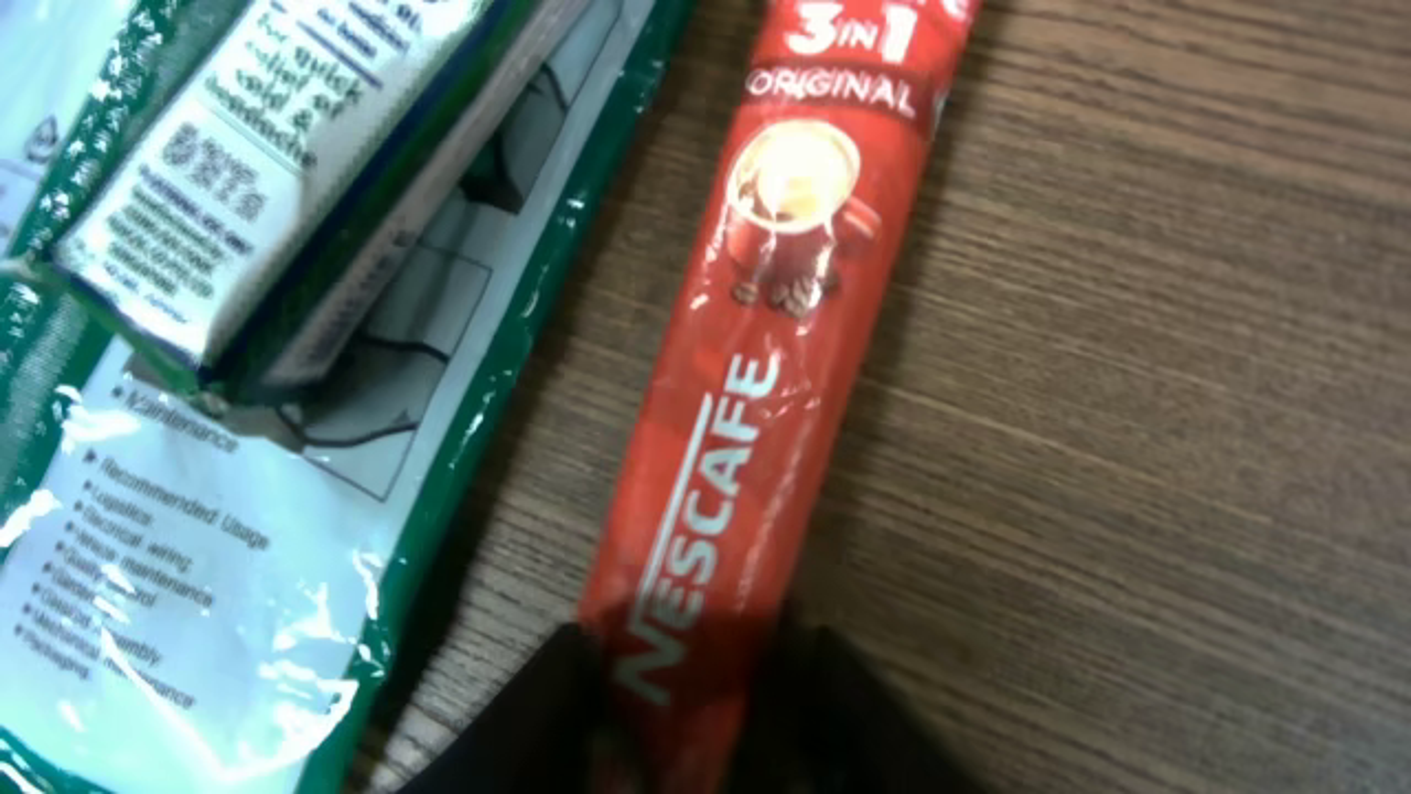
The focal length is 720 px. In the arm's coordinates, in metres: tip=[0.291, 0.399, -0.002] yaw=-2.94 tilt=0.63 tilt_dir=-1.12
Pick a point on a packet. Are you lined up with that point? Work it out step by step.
Packet: at (854, 58)
Spot straight below the gripper: (696, 658)
Gap right in the image: about 0.023 m
Gap up in the image: about 0.078 m
Image right, in the arm's axes = (cos(yaw), sin(yaw)) = (cos(-2.94), sin(-2.94)) = (-0.980, -0.200)
Image up, in the arm's axes = (-sin(yaw), cos(yaw)) = (0.200, -0.980)
Move = gap right * image right + gap up * image up = 0.023 * (-0.980, -0.200) + 0.078 * (0.200, -0.980) = (-0.007, -0.081) m
New position = tip + move = (0.291, 0.399) + (-0.007, -0.081) = (0.284, 0.318) m
Distance to move = sqrt((-0.007)^2 + (-0.081)^2) = 0.081 m
Lined up (within 0.02 m)? 0.081 >= 0.02, so no
